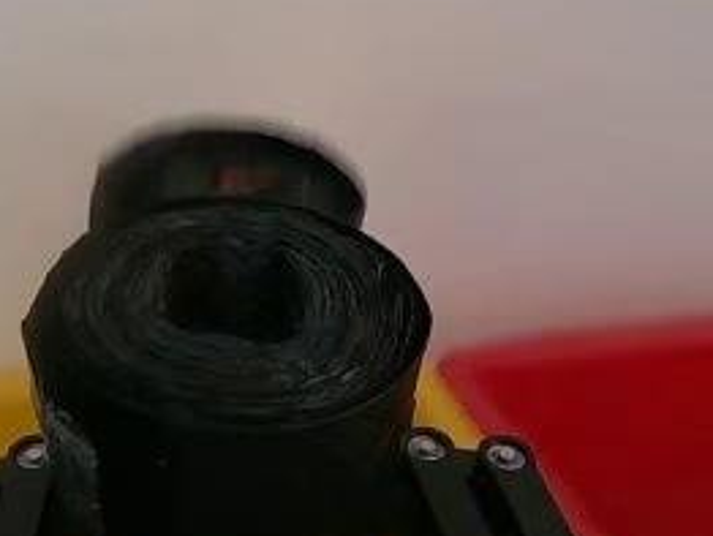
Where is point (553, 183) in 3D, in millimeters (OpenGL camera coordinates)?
(70, 31, -402)

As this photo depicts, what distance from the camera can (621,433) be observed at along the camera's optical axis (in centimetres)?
42.0

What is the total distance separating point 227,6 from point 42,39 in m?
0.058

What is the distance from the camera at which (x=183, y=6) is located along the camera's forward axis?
0.326 metres

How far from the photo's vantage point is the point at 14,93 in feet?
1.075

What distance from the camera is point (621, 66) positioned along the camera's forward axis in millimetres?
383

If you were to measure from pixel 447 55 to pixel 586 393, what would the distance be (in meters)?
0.132

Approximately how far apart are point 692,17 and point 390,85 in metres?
0.107

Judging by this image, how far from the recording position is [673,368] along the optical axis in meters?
0.414

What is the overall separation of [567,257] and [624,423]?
2.54 inches

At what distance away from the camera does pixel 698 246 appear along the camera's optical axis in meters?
0.441

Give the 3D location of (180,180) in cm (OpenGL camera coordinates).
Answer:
(-3.8, 1.9, -23.1)

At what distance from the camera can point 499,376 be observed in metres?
0.379

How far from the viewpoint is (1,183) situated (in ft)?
1.123

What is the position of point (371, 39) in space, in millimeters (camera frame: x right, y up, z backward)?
(4, 74, -349)

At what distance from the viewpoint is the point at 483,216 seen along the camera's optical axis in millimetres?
403

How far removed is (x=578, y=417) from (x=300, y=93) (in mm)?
157

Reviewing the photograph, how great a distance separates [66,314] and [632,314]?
13.70 inches
